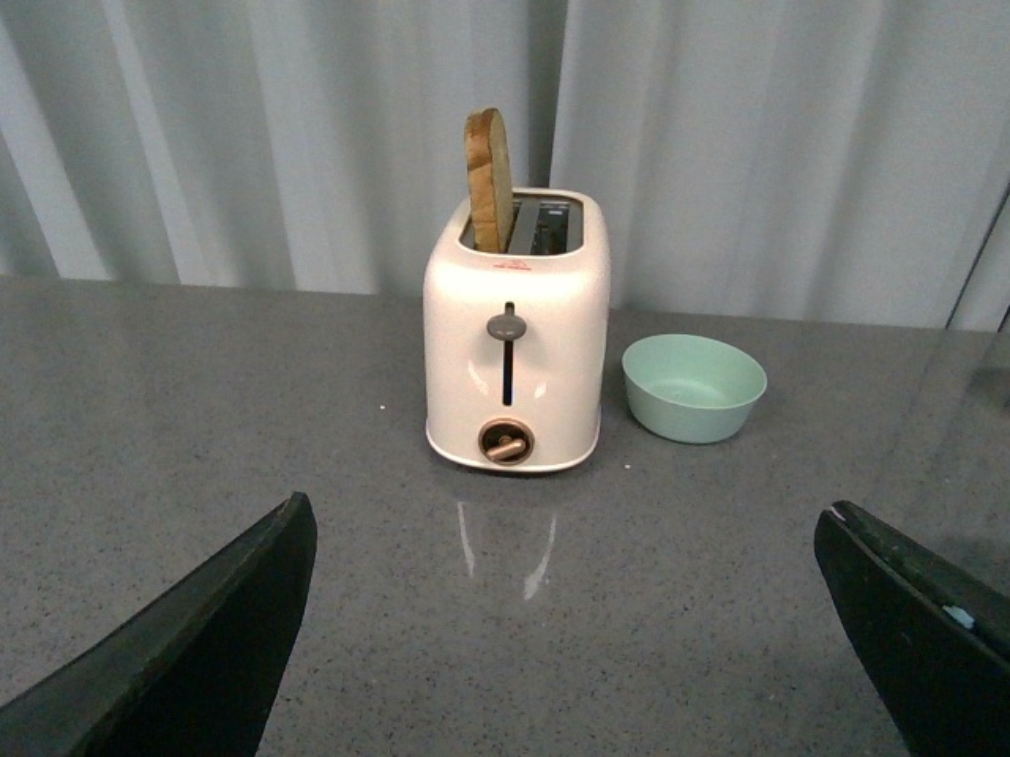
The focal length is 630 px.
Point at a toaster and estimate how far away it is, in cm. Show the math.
Location: (516, 316)
Edges: (425, 331), (605, 331)
Span in pixels = 605 - 425 = 180 px
Physical span ≈ 12.0 cm
Depth = focal length × physical span / span in pixels = 630 × 12.0 / 180 = 42.0 cm
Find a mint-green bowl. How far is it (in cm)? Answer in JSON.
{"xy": [696, 387], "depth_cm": 58.1}
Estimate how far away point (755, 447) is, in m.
0.52
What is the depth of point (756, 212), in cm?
66.6
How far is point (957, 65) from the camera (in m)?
0.57
